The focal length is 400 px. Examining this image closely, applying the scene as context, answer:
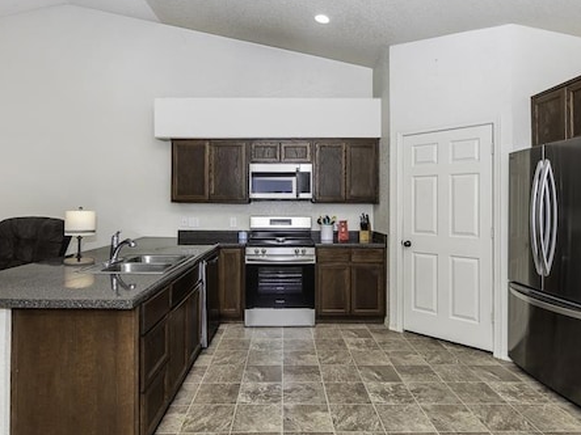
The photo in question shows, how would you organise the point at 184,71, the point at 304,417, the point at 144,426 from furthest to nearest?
the point at 184,71 > the point at 304,417 > the point at 144,426

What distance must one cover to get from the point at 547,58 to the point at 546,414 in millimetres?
2898

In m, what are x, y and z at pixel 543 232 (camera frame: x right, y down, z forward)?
(1.82, 0.11, 2.84)

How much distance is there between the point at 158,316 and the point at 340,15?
3.08m

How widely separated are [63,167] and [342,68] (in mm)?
3693

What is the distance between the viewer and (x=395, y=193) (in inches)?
163

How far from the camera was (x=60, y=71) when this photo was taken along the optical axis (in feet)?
15.9

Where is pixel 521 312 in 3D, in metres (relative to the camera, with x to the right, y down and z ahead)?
(1.84, 0.75, 3.17)

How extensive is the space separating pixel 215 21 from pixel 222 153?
4.86 ft

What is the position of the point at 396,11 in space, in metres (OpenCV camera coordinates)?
(0.94, -1.82, 3.41)

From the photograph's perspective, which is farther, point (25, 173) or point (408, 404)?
point (25, 173)

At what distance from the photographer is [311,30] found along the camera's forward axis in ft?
13.5

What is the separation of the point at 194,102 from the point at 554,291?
382 cm

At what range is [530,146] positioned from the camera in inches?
135

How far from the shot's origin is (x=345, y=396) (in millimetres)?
2792

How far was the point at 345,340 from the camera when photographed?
154 inches

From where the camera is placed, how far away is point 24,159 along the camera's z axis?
490 cm

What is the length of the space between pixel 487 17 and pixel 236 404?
3674 millimetres

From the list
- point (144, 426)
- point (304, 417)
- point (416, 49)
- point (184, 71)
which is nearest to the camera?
point (144, 426)

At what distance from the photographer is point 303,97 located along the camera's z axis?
191 inches

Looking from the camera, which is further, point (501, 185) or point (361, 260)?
point (361, 260)

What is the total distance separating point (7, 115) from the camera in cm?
487
